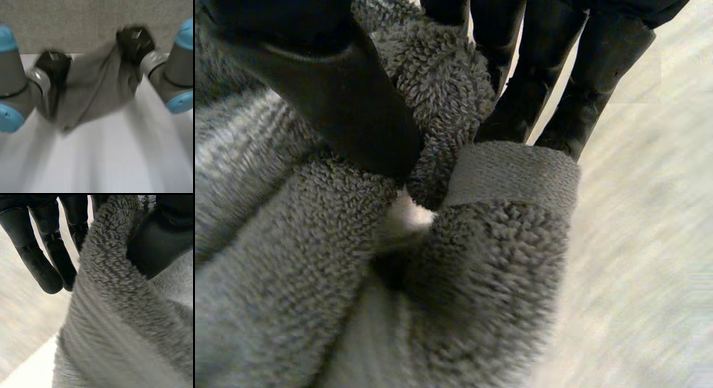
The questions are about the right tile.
| the point at (692, 261) depth from viewpoint (centimetres) | 45.3 |
| true distance the point at (626, 272) to the point at (656, 93) (centimetres) | 28.9 |
| camera-to-point at (653, 325) distance (centimetres) | 46.1 |
